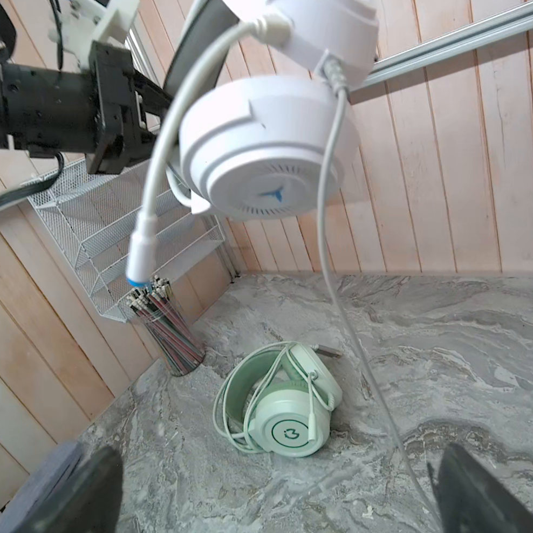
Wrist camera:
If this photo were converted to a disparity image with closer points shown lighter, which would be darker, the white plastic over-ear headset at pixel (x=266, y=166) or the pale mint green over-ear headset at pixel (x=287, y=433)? the pale mint green over-ear headset
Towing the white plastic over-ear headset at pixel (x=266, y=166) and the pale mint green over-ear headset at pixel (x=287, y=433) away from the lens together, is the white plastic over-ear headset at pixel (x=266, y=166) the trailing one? yes
